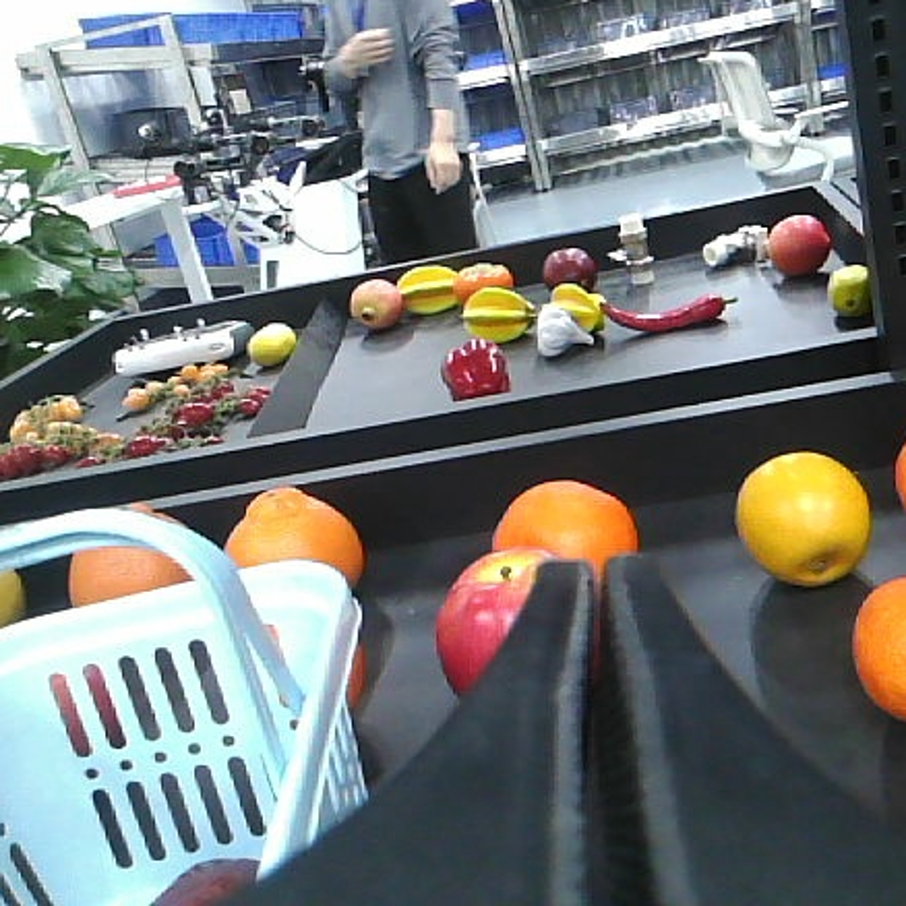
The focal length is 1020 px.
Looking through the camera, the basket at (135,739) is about 503 millimetres away.
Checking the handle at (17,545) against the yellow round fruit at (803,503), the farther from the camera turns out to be the yellow round fruit.
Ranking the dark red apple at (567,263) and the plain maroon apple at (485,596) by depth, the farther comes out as the dark red apple.
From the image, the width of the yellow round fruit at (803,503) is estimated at 84 millimetres.
